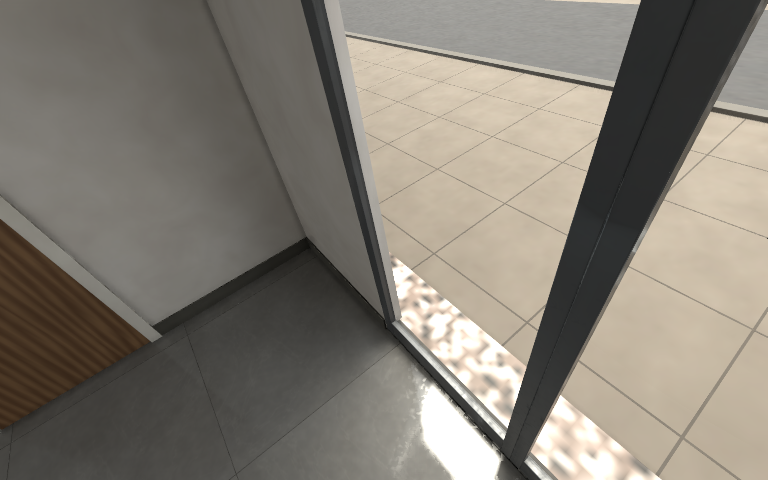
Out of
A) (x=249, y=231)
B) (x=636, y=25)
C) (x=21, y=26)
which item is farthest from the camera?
(x=249, y=231)

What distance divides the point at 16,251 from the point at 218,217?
91.5cm

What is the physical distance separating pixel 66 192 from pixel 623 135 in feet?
7.277

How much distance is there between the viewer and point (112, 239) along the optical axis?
1.872 metres

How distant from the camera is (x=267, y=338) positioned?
7.190 feet

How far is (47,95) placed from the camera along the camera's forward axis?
1.452 m

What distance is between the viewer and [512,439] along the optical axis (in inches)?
53.93

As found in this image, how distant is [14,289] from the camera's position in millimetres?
1707

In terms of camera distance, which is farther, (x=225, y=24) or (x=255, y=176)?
(x=255, y=176)

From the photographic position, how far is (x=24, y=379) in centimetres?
194.2

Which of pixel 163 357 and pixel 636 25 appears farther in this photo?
pixel 163 357

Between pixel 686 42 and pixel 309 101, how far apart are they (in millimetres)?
1113

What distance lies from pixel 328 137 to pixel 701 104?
109.2 cm

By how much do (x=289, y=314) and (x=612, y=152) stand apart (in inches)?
84.90

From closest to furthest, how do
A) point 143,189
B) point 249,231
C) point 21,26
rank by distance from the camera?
point 21,26 < point 143,189 < point 249,231

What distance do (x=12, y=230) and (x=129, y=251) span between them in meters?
0.470

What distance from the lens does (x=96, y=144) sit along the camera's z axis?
64.19 inches

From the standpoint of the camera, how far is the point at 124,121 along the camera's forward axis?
1.652 metres

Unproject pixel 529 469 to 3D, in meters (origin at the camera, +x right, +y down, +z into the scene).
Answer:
(0.599, 0.944, 1.396)

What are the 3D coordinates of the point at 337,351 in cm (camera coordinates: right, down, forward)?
(-28.1, 67.4, 205.1)

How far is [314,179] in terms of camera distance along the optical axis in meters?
1.712

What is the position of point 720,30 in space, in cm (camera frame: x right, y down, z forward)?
(33.3, -20.7, 33.6)
